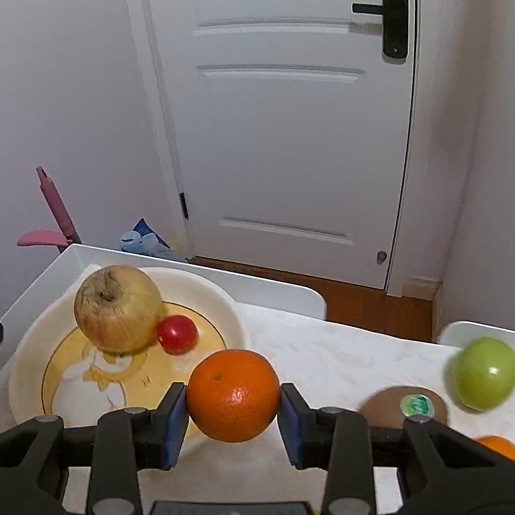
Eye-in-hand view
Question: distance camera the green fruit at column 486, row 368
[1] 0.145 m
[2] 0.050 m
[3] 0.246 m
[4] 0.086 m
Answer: [3] 0.246 m

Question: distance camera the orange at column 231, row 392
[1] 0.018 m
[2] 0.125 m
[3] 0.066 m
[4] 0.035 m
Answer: [2] 0.125 m

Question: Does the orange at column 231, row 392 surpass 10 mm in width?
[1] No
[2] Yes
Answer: [2] Yes

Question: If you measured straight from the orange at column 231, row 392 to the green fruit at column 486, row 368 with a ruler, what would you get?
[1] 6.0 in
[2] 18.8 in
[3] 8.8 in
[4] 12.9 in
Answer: [3] 8.8 in

